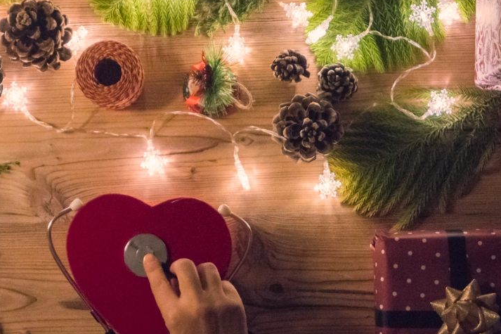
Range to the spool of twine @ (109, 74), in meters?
0.630 meters.

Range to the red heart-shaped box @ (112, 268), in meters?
0.595 meters.

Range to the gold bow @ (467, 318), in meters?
0.564 meters.

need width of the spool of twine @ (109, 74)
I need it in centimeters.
7.5 centimeters.

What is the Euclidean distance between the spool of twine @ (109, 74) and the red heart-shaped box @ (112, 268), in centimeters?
20.6 centimeters.

